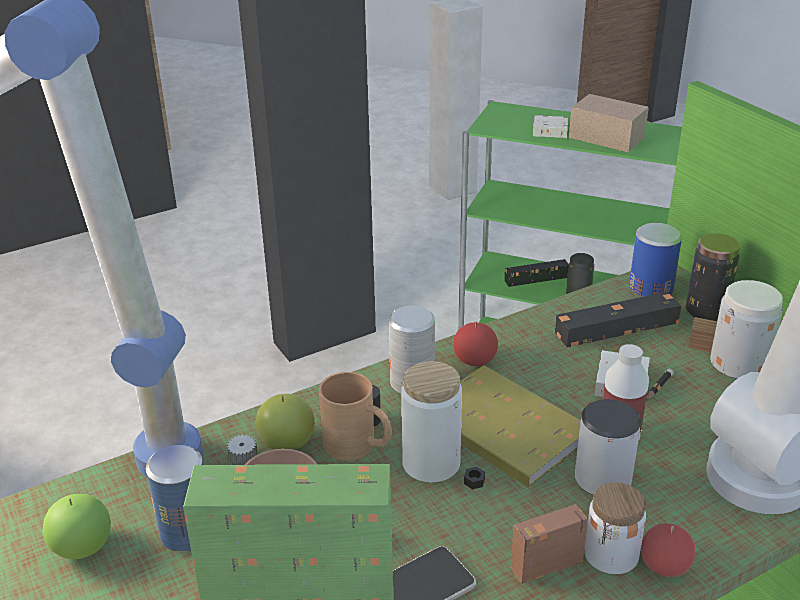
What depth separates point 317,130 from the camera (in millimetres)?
2703

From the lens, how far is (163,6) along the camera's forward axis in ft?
17.856

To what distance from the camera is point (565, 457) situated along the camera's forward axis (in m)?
1.355

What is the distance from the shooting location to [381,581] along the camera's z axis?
943 mm

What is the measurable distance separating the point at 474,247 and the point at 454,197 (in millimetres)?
380

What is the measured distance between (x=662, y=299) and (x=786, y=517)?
44.9 cm

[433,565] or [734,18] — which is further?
[734,18]

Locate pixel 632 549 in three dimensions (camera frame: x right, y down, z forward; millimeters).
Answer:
(270, 290, 1162)

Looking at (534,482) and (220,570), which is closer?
(220,570)

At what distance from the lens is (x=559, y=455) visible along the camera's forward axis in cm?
134.3

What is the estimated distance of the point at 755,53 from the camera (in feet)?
14.555

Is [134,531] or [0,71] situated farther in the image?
[134,531]

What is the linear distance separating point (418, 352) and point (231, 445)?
0.290 metres

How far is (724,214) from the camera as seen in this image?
1.629 m

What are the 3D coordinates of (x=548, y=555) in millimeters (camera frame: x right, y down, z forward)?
(174, 299, 1168)

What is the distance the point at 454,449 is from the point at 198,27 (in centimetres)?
461.0

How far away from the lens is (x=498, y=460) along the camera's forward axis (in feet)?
4.373
